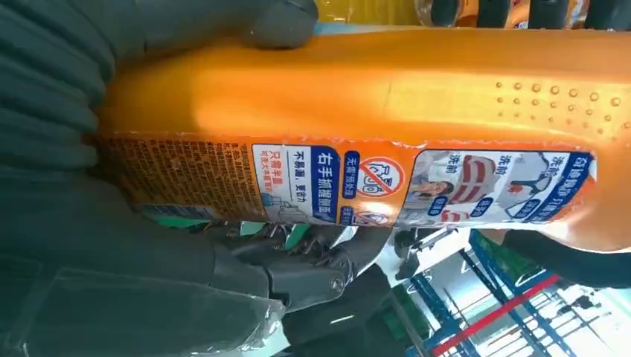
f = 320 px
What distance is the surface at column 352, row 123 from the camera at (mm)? approx. 92 mm
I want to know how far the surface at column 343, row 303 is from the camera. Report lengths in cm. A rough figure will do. approx. 82 cm
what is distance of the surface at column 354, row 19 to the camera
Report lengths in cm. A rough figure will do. approx. 37 cm
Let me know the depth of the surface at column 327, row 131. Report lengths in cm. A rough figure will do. approx. 9 cm
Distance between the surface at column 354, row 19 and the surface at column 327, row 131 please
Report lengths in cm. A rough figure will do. approx. 33 cm
